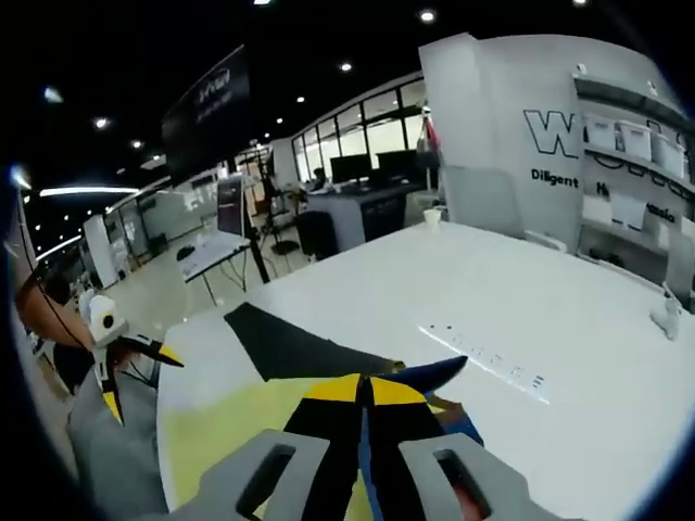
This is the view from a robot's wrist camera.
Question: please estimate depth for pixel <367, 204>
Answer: 2188 mm

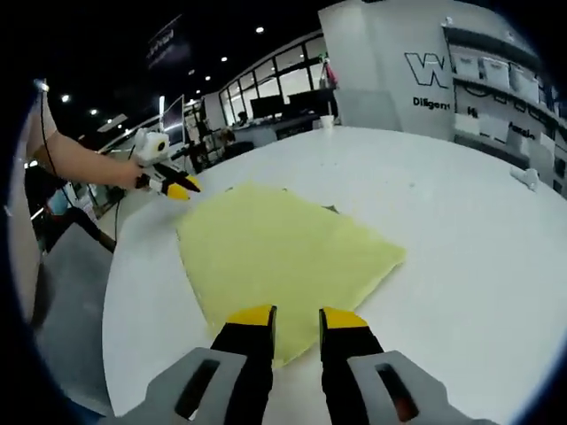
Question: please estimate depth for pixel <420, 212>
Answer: 238 mm

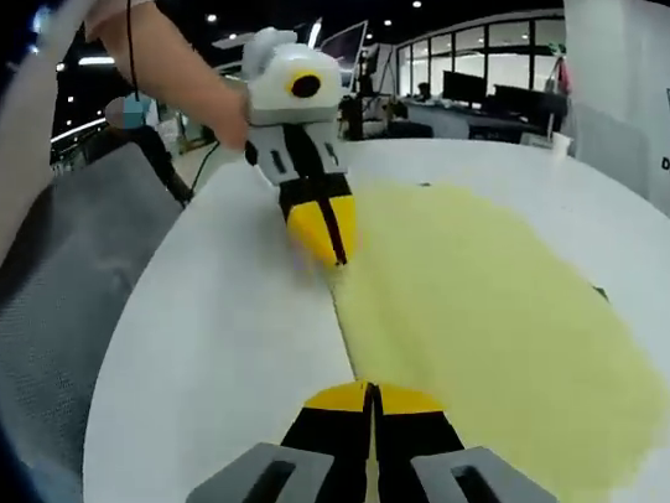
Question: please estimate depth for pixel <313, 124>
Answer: 214 mm

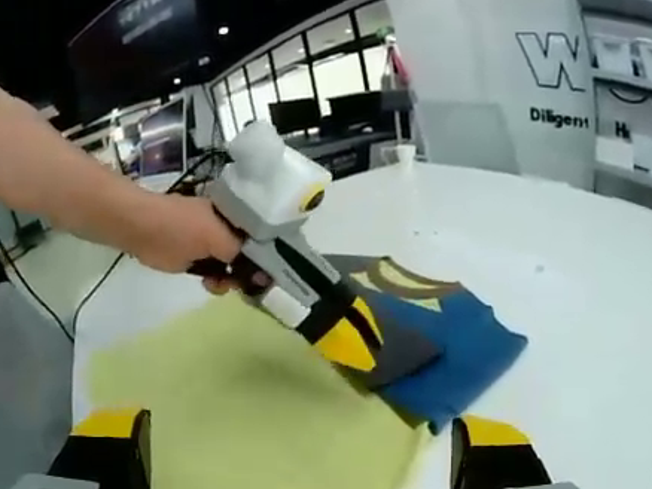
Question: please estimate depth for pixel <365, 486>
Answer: 169 mm

